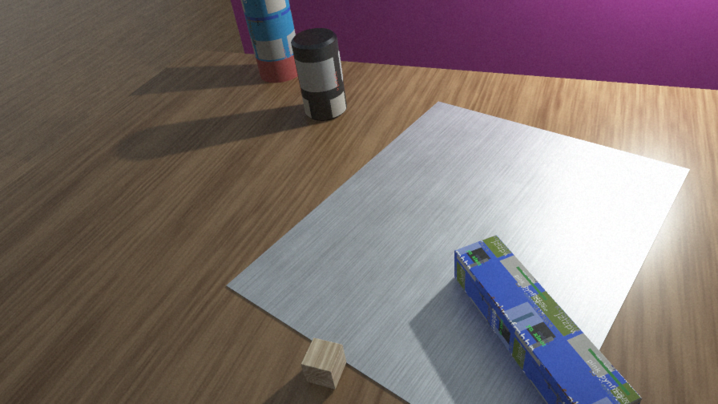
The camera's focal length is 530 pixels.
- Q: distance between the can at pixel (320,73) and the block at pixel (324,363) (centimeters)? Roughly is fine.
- 44 centimetres
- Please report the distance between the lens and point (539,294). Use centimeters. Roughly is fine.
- 46 centimetres
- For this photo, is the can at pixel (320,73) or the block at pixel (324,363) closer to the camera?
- the block
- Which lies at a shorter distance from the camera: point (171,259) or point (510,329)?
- point (510,329)
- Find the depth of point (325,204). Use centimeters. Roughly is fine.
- 65 centimetres
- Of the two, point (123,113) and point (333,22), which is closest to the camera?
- point (123,113)
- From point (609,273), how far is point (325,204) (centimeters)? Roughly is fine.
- 32 centimetres
